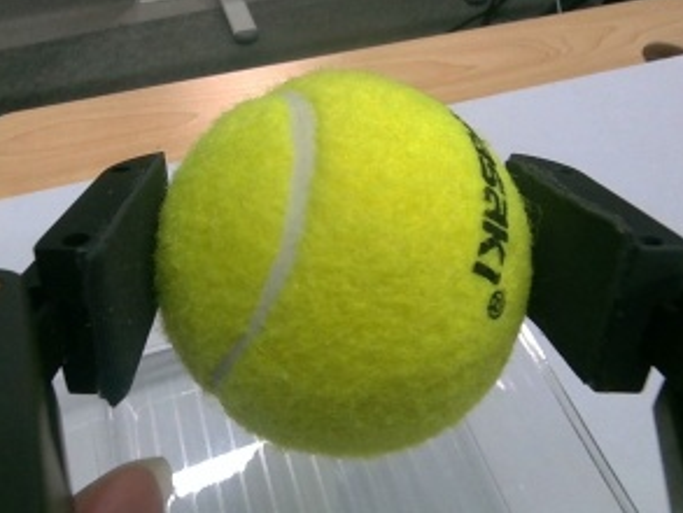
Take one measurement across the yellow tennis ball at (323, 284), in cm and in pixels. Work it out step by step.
Actual size ≈ 5.1 cm
Edges: (215, 393), (474, 134)
Apparent size = √((474 − 215)² + (393 − 134)²) = 366 px
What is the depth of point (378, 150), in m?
0.06
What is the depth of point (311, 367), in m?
0.06
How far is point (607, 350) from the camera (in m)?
0.08
